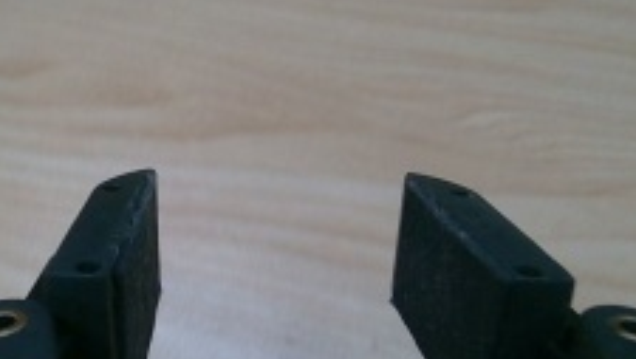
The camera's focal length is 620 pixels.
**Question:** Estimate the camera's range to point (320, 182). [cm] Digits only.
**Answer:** 18.9

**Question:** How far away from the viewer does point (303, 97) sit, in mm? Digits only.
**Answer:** 216

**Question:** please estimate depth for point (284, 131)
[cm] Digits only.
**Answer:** 20.4

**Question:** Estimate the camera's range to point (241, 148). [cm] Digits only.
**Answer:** 19.7

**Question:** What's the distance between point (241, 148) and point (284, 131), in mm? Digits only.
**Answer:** 16

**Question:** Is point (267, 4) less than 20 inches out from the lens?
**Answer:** Yes.

